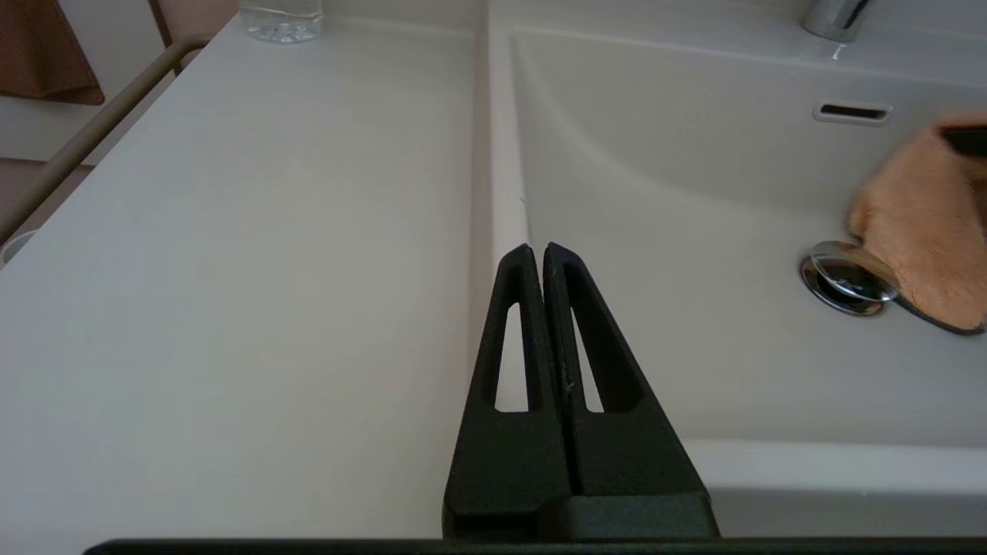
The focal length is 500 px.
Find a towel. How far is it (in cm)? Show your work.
Pixel: (921, 232)
Edge pixels: (917, 134), (917, 313)
Apparent size = 313 - 134 = 179 px
Physical size ≈ 14.9 cm
Distance = focal length × physical size / apparent size = 500 × 14.9 / 179 = 41.6 cm
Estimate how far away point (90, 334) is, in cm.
21.9
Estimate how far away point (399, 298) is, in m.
0.26
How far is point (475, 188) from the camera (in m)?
0.30
